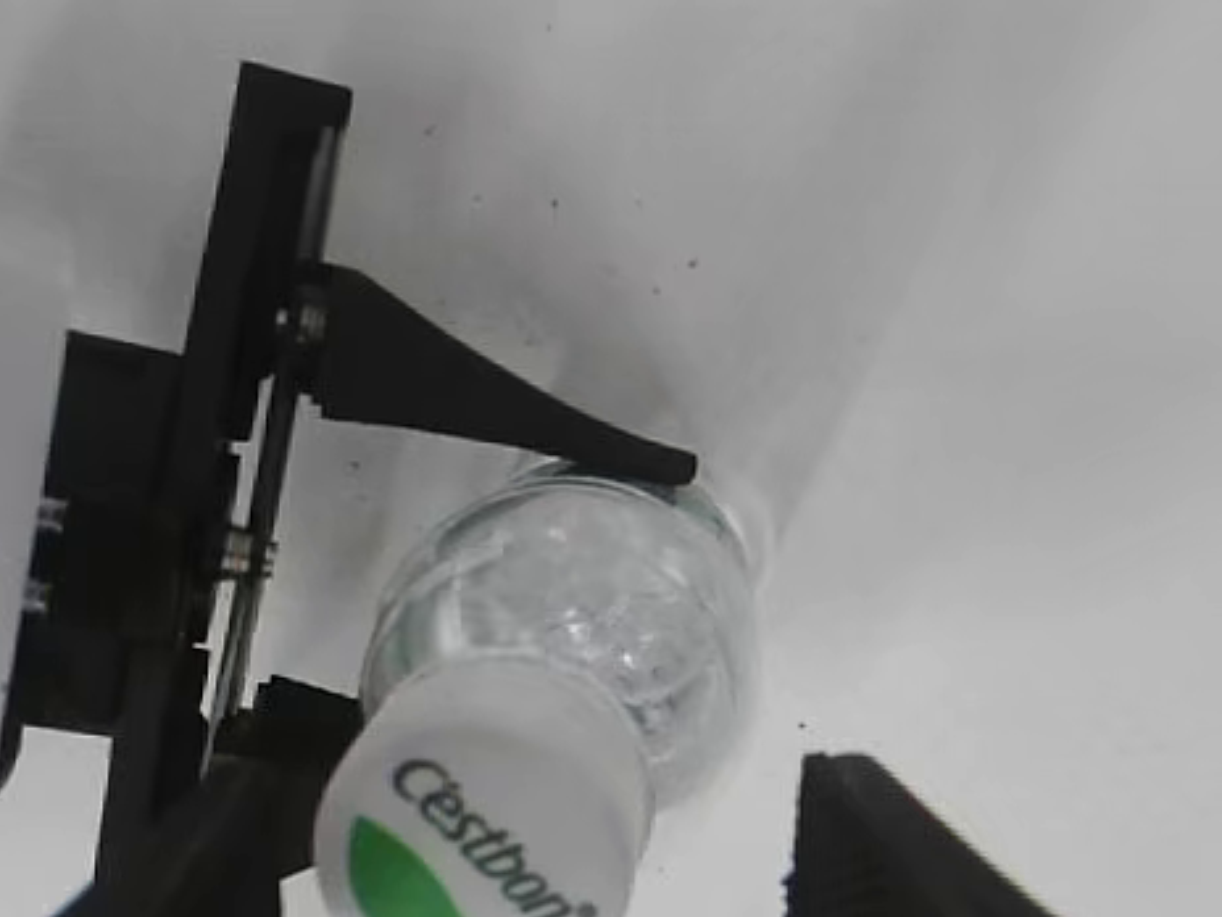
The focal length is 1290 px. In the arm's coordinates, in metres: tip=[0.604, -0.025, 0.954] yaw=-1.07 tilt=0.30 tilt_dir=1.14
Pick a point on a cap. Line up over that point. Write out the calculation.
Cap: pixel (480, 831)
Going straight down, the gripper lands at: (539, 855)
Offset right in the image ≈ -0.005 m
Offset up in the image ≈ 0.003 m
Image right, in the arm's axes = (cos(yaw), sin(yaw)) = (cos(-1.07), sin(-1.07)) = (0.480, -0.877)
Image up, in the arm's axes = (-sin(yaw), cos(yaw)) = (0.877, 0.480)
Move = offset right * image right + offset up * image up = -0.005 * (0.480, -0.877) + 0.003 * (0.877, 0.480) = (0.000, 0.006) m
Target = tip + move = (0.604, -0.025) + (0.000, 0.006) = (0.604, -0.019) m
Length of the move = sqrt(0.000^2 + 0.006^2) = 0.006 m
Lined up before the move (within 0.02 m)? 0.006 < 0.02, so yes
